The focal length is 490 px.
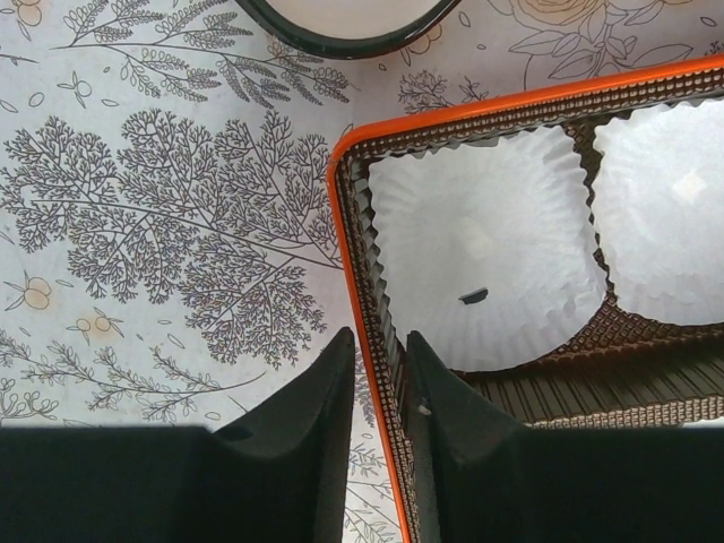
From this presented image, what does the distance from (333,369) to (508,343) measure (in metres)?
0.104

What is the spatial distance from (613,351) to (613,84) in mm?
106

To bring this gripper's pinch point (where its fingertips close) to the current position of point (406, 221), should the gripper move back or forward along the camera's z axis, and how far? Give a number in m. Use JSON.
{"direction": "forward", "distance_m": 0.027}

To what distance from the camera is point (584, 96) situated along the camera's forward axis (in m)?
0.132

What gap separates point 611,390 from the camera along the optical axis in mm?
171

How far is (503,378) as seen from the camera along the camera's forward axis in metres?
0.190

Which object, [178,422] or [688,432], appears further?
[178,422]

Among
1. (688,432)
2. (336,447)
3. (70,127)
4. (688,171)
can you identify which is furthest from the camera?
(70,127)

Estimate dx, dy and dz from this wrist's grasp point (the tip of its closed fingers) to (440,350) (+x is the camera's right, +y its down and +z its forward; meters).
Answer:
(0.025, 0.011, 0.043)

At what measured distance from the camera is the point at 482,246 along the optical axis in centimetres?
18.0

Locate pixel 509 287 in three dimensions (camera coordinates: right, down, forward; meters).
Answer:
(0.057, 0.006, 0.185)

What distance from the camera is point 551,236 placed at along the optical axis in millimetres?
178

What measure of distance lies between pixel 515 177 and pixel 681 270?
0.076m

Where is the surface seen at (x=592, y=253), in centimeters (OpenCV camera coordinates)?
(8.7, -0.7, 17.9)

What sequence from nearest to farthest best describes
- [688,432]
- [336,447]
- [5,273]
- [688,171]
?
[688,432] < [336,447] < [688,171] < [5,273]

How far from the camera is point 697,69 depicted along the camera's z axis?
129 millimetres

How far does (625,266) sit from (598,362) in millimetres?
39

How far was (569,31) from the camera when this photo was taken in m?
0.167

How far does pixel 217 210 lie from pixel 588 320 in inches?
6.06

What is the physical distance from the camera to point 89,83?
190mm

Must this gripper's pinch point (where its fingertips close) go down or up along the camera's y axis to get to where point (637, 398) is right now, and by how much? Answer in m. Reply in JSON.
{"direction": "down", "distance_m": 0.025}

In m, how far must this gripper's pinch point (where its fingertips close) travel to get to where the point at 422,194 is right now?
0.055

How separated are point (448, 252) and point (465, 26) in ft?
0.265

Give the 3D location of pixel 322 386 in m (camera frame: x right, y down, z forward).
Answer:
(-0.008, 0.023, 0.099)

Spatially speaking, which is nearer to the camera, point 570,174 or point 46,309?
point 570,174

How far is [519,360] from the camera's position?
0.192m
